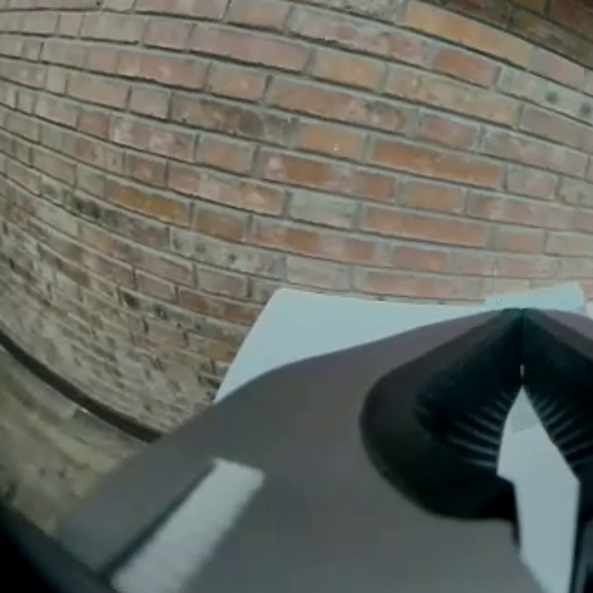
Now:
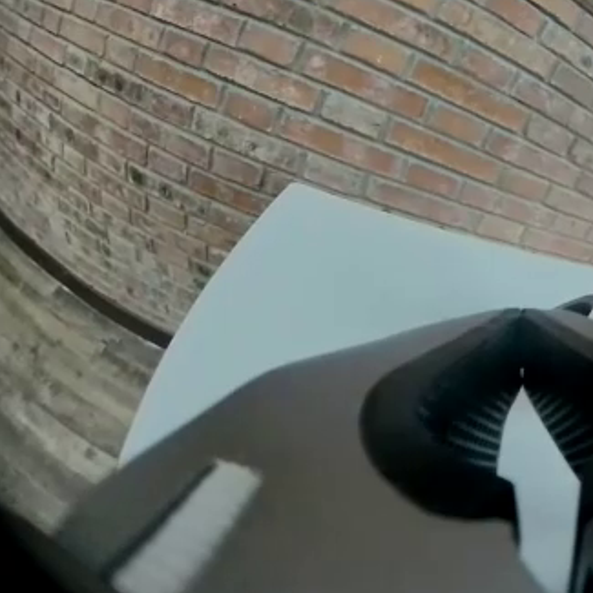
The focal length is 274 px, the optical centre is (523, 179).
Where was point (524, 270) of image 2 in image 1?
hidden
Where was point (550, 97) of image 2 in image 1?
[522, 144]
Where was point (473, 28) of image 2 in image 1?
[425, 93]
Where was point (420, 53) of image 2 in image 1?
[376, 132]
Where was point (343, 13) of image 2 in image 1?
[290, 109]
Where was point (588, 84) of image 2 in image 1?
[559, 120]
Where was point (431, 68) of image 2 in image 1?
[390, 145]
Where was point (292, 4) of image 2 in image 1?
[238, 109]
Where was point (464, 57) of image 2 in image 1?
[421, 126]
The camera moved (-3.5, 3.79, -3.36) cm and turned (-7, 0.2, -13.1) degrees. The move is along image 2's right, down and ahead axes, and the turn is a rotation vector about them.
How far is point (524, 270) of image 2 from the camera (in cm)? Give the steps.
Same point in image 1: hidden, so can't triangulate
Estimated depth ≈ 57.7 cm
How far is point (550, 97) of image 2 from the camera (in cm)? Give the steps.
Same point in image 1: (522, 144)
Lens distortion: small
With the camera's turn undone = (522, 144) rotated by (7, -0.2, 13.1) degrees = (533, 110)
Parallax in x = 533 − 550 = -17 px
Pixels from centre = 533 − 523 = 10 px
Depth = (focal length × move right − pixels from centre × move ahead) ÷ parallax = (274 × (-3.5) − 10 × (-3.36)) ÷ (-17) = (-959 − (-33.6)) ÷ (-17) = -925.4 ÷ (-17) = 54.4 cm
